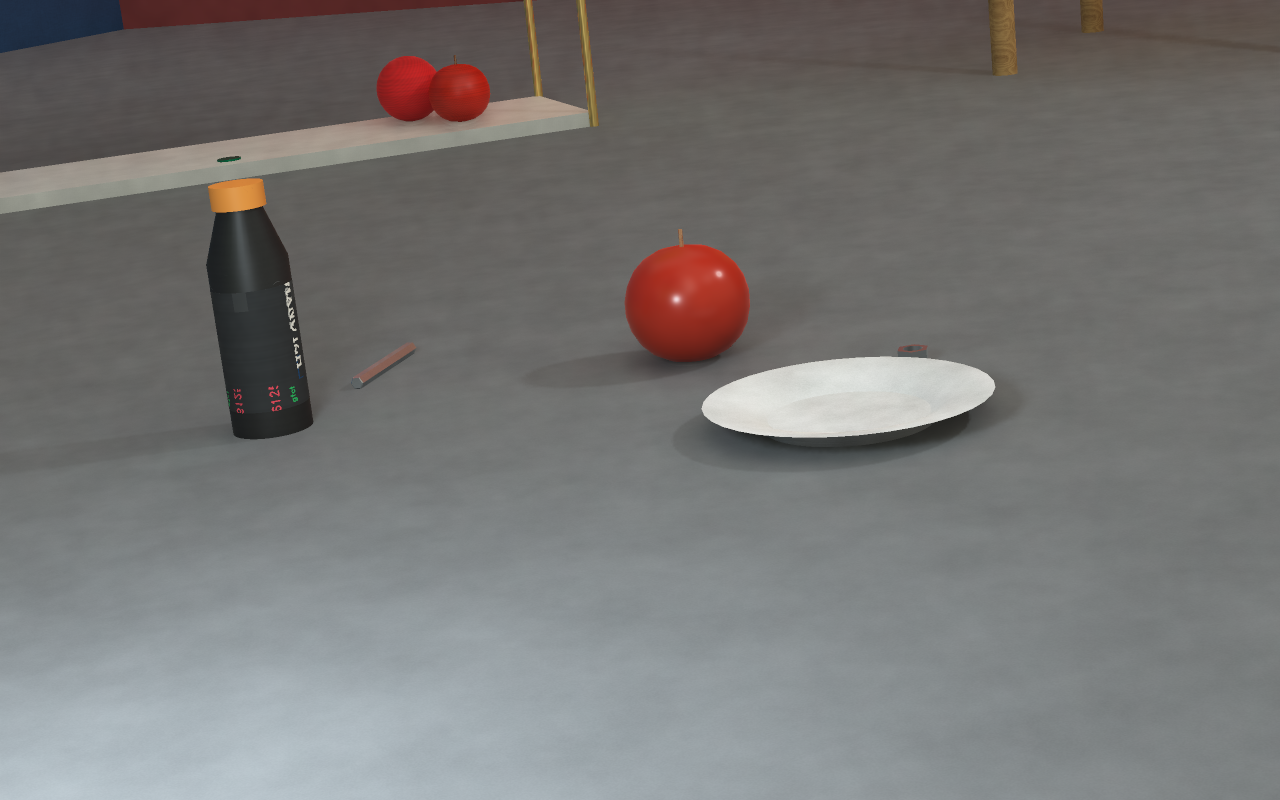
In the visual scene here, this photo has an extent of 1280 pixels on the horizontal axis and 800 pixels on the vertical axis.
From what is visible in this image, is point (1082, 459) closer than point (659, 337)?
Yes

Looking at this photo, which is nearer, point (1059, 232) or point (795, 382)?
point (795, 382)

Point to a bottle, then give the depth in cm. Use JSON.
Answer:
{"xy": [255, 315], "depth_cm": 114.0}

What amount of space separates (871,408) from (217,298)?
1.189ft

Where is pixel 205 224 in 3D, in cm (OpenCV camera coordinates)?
(-39.8, -16.1, 191.3)

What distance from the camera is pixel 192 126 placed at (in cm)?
271.0

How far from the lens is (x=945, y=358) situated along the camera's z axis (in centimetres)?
117.1

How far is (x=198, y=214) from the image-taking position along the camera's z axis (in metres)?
1.976

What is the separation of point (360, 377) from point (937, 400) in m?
0.365

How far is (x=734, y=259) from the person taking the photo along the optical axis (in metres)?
1.503

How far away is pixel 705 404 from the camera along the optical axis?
107.7 cm

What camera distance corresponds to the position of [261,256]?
113.6cm

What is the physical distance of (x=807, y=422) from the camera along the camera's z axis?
1061 mm

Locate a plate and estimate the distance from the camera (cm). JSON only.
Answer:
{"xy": [848, 400], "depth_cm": 109.3}

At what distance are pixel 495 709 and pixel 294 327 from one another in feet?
1.478

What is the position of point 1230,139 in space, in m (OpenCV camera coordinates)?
(0.502, -0.222, 1.776)

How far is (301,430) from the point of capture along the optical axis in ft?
3.825

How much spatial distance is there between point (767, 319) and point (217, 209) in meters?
0.359

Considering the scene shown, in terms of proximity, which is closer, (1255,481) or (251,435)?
(1255,481)
